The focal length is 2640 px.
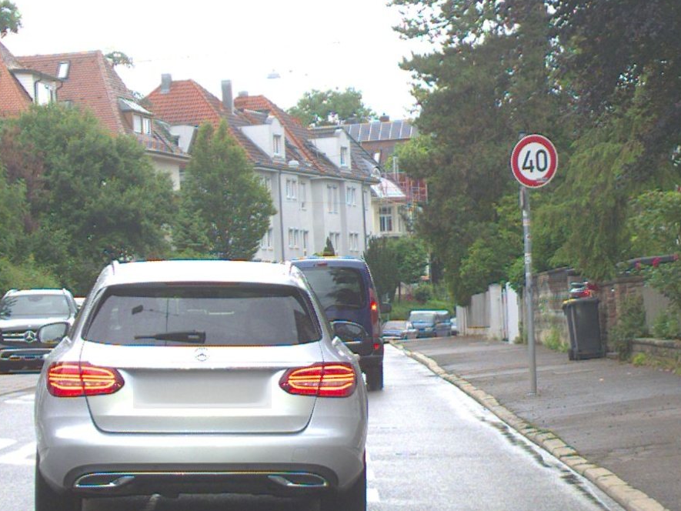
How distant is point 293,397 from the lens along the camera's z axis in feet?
42.8

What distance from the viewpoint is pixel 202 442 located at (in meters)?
12.9

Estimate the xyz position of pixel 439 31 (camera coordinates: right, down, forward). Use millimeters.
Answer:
(2942, -6633, 78400)

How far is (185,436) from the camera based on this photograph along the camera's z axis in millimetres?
12969

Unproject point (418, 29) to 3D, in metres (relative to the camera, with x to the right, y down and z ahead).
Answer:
(2.32, -6.73, 79.00)

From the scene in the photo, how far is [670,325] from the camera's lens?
120ft

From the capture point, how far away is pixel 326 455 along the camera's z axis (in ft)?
42.7

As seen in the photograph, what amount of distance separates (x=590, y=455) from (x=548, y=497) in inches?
143

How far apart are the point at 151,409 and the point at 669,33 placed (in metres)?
11.2

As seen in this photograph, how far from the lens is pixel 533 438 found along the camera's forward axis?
22.9 meters

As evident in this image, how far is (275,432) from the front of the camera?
13012mm

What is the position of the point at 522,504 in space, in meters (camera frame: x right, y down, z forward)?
(1.10, 1.49, 15.92)

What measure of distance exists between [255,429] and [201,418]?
0.27 meters

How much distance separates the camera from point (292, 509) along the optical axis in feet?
42.7

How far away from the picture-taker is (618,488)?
1689 centimetres

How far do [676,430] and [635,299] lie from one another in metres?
18.7
